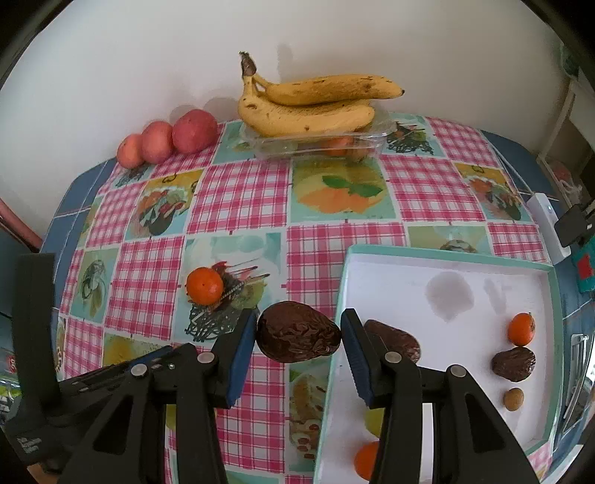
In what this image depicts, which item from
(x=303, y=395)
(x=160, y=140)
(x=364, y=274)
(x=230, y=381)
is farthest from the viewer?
(x=160, y=140)

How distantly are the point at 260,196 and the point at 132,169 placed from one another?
32.0 cm

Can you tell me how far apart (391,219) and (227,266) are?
6.98 inches

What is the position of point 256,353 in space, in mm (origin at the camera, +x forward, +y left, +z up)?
(188, 36, -87)

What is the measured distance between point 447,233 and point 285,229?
0.176 meters

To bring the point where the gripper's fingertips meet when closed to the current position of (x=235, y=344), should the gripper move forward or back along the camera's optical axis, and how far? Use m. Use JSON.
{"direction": "back", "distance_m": 0.044}

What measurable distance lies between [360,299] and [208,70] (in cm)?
41.4

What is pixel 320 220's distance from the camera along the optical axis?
231 mm

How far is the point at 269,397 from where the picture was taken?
16.9 centimetres

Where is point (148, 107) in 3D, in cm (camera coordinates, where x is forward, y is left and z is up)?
(31.1, 29.4, 29.4)

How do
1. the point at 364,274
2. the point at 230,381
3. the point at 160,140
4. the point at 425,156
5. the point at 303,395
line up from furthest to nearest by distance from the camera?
the point at 160,140 > the point at 425,156 > the point at 364,274 > the point at 303,395 > the point at 230,381

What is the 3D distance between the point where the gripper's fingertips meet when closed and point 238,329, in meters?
0.043

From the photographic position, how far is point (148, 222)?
266mm

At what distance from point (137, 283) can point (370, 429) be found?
28.8cm

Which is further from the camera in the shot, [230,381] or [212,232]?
[212,232]

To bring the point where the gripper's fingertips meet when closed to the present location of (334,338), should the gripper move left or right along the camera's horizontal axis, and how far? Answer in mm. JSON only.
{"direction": "right", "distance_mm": 18}

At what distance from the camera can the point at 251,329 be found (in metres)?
0.104

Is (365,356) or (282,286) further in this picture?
(282,286)

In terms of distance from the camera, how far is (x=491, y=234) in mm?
199

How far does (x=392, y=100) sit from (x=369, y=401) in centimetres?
42.7

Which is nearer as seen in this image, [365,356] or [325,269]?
[365,356]

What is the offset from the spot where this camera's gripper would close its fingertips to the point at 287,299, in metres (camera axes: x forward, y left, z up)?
(0.078, 0.009, -0.004)

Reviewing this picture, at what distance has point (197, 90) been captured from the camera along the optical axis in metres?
0.301

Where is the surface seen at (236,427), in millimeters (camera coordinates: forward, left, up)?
(157, 54, -155)

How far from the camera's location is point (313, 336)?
10.7cm

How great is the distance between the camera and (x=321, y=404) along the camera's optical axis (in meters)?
0.162

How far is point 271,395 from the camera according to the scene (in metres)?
0.170
